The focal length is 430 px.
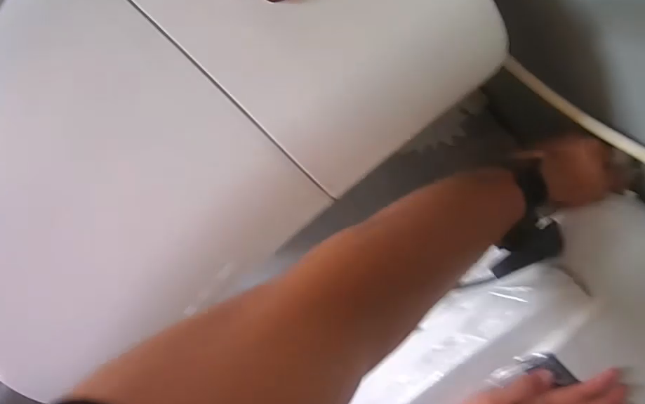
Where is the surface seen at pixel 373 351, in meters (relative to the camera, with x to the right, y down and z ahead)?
(0.028, 0.082, 0.227)

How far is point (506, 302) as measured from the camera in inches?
14.54

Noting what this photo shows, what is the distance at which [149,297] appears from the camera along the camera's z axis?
1.200ft

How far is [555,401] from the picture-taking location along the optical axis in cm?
33.4

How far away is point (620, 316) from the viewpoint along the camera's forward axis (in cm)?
31.1

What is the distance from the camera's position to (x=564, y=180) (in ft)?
1.215

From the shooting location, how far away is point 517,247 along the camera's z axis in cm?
33.3

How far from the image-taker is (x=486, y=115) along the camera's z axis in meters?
0.751

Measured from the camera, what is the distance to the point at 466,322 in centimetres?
38.5

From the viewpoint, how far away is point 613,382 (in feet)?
1.069
